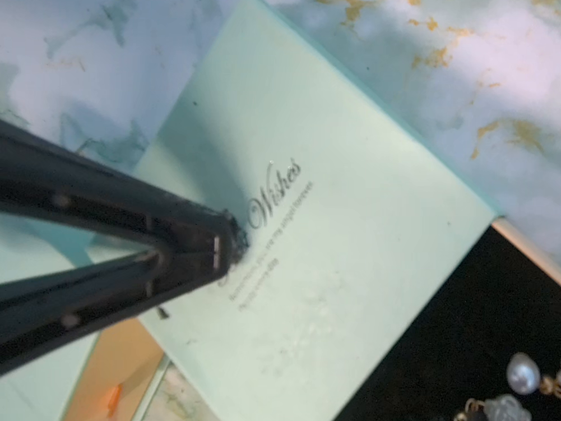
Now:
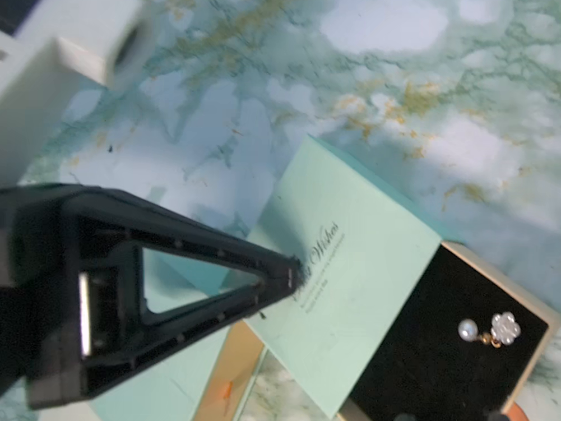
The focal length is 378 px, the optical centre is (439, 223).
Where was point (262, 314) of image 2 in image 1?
[162, 310]
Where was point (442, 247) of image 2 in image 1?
[493, 230]
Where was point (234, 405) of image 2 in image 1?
[128, 413]
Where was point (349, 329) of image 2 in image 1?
[313, 351]
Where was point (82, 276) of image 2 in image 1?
out of view
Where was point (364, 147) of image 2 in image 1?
[347, 38]
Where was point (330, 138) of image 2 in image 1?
[292, 15]
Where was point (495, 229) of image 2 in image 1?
[557, 198]
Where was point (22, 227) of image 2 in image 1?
moved
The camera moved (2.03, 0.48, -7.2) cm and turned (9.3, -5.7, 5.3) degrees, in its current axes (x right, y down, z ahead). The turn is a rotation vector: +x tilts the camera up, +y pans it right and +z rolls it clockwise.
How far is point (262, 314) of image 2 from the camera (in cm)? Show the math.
Same point in image 1: (162, 310)
Lens distortion: small
Without the rotation = (162, 310) rotated by (-9.3, 5.7, -5.3) degrees = (214, 393)
Shift in y = 393 − 314 = 79 px
Pixels from centre = 393 − 223 = 170 px
Depth = (focal length × move down − pixels from centre × move ahead) / shift = (378 × 0.48 − 170 × (-7.2)) / 79 = (181.44 − (-1224)) / 79 = 1405.44 / 79 = 17.8 cm
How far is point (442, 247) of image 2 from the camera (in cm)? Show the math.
Same point in image 1: (493, 230)
Lens distortion: small
Without the rotation = (493, 230) rotated by (-9.3, 5.7, -5.3) degrees = (537, 286)
Shift in x = 537 − 442 = 95 px
Pixels from centre = 537 − 439 = 98 px
Depth = (focal length × move right − pixels from centre × move ahead) / shift = (378 × 2.03 − 98 × (-7.2)) / 95 = (767.34 − (-705.6)) / 95 = 1472.94 / 95 = 15.5 cm
